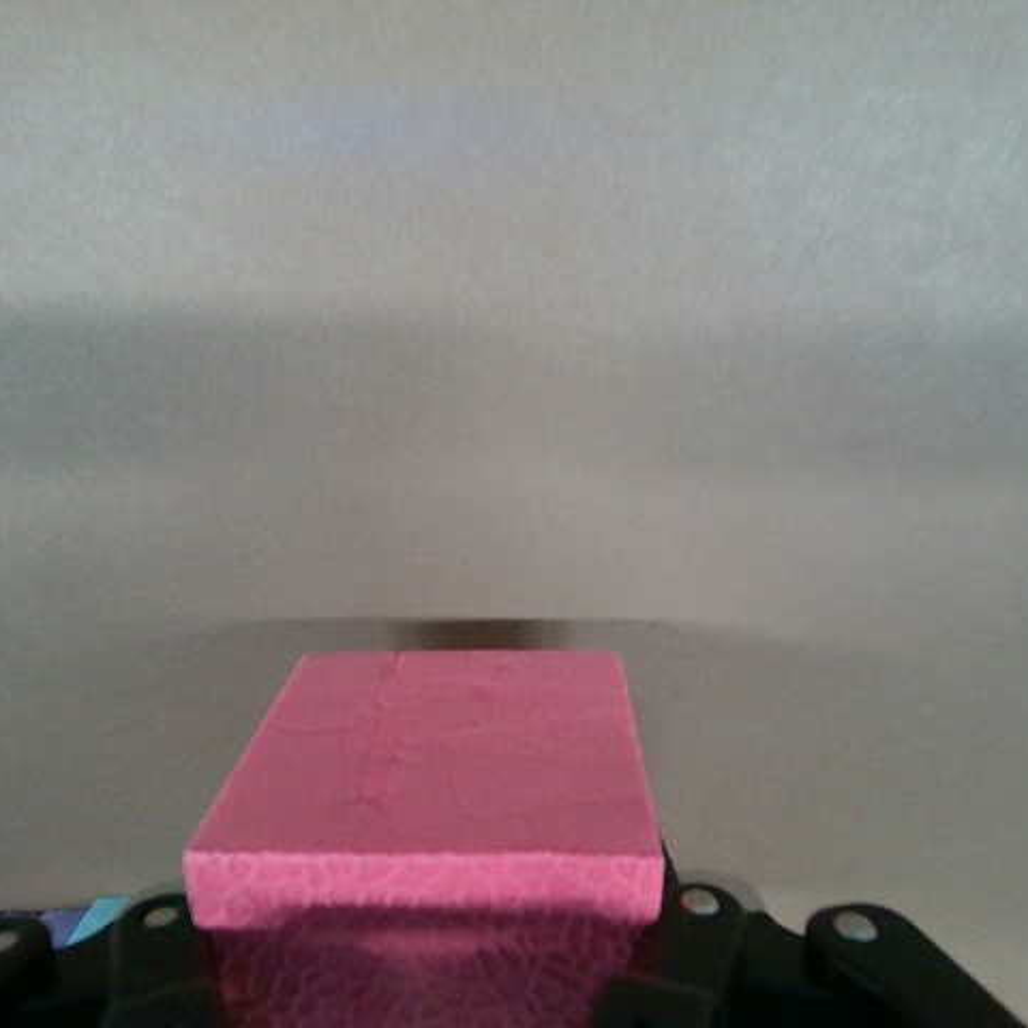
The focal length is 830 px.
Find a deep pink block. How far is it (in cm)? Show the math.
Location: (425, 847)
Edges: (195, 838), (658, 838)
Span in the image = 658 − 195 = 463 px
True span ≈ 5.9 cm
Distance = focal length × true span / span in the image = 830 × 5.9 / 463 = 10.6 cm
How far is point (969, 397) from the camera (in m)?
0.170
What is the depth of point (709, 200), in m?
0.160
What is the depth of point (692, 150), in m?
0.158
